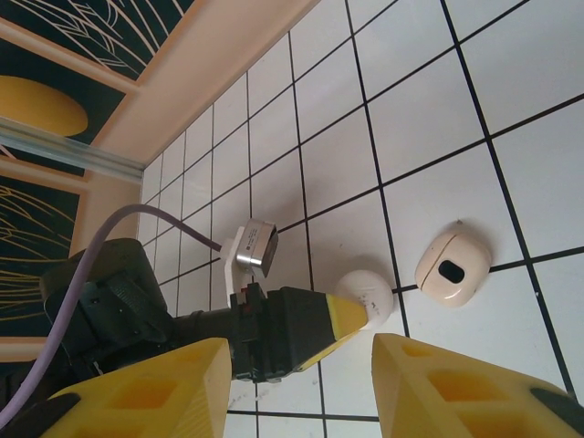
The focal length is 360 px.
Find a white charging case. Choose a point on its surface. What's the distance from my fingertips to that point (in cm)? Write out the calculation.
Where the fingertips would meet: pixel (299, 355), depth: about 9.3 cm
White charging case: pixel (454, 264), depth: about 25.6 cm
Ahead = object depth - fingertip depth = 25.6 - 9.3 = 16.3 cm
Right of the fingertips: about 11.4 cm
Down from the fingertips: about -0.5 cm
Distance = sqrt(ahead^2 + right^2 + down^2) = sqrt(16.3^2 + 11.4^2 + (-0.5)^2) = 19.9 cm
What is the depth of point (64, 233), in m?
0.763
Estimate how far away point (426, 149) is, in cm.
31.9
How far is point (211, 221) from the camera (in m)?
0.567
